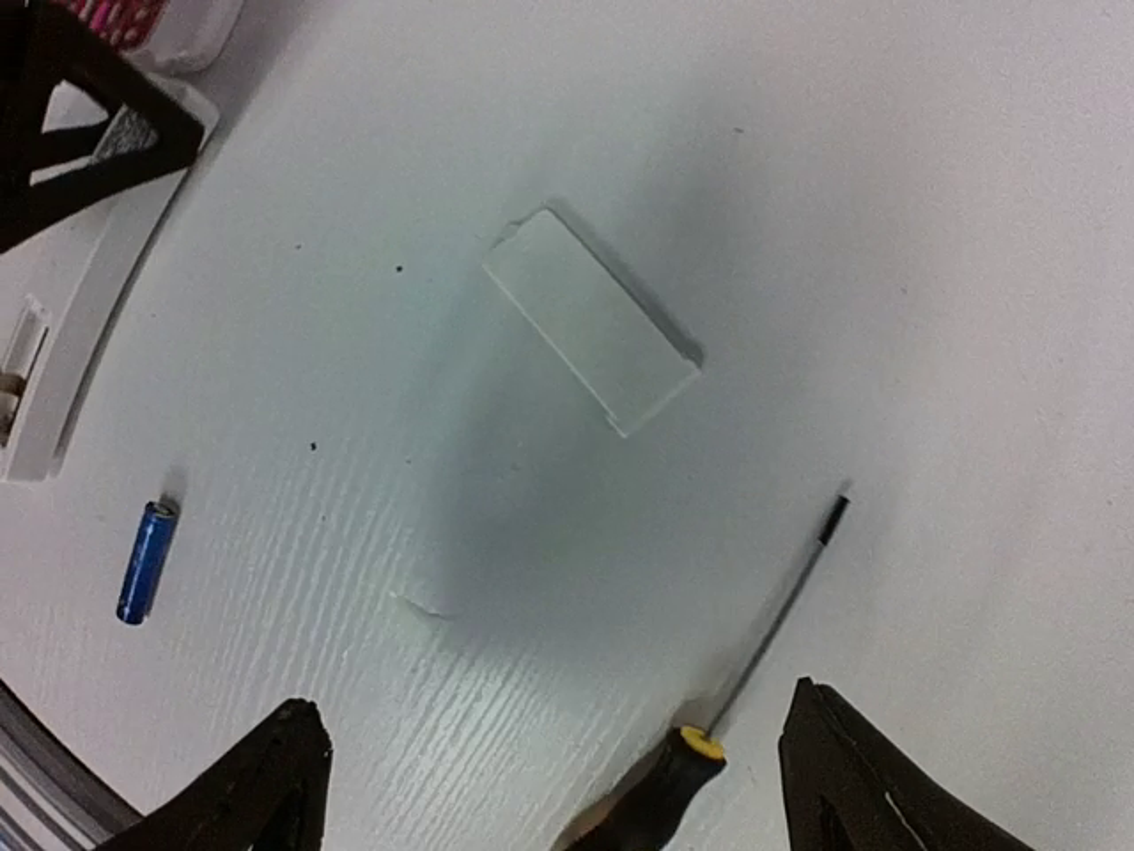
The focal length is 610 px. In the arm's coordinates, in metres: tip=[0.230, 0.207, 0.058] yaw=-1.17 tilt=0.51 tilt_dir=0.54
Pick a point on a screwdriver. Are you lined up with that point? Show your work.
Screwdriver: pixel (647, 814)
Where the gripper would land: (569, 631)
Error right in the image ≈ 0.021 m
Error up in the image ≈ -0.050 m
Image right, in the arm's axes = (cos(yaw), sin(yaw)) = (cos(-1.17), sin(-1.17)) = (0.390, -0.921)
Image up, in the arm's axes = (-sin(yaw), cos(yaw)) = (0.921, 0.390)
Move = error right × image right + error up × image up = 0.021 × (0.390, -0.921) + (-0.050) × (0.921, 0.390) = (-0.038, -0.039) m
New position = tip + move = (0.230, 0.207) + (-0.038, -0.039) = (0.192, 0.168) m
Distance to move = √((-0.038)² + (-0.039)²) = 0.054 m
Lined up (within 0.02 m)? 0.054 ≥ 0.02, so no
